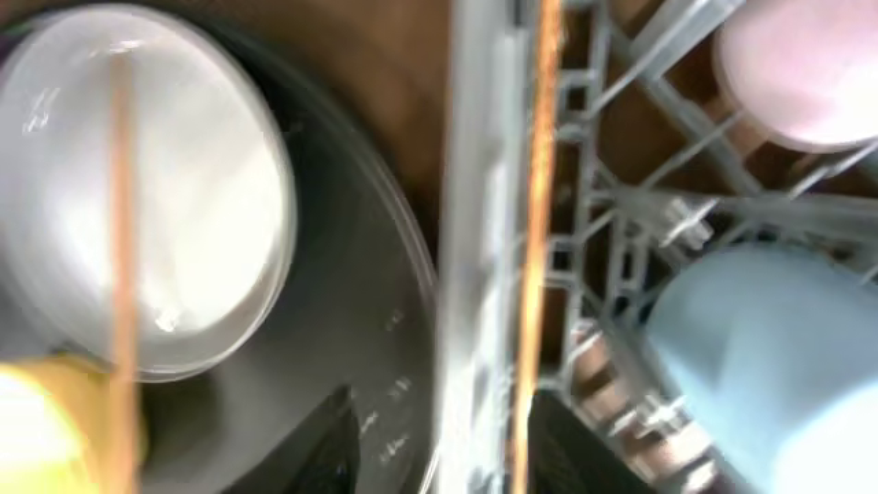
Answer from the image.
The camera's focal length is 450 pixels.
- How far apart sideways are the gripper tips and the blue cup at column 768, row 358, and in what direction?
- 0.087m to the right
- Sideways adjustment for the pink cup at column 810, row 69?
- 0.108m to the right
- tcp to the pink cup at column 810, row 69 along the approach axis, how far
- About 0.066m
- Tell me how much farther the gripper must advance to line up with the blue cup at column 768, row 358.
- About 0.021m
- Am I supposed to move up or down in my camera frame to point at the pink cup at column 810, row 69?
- Up
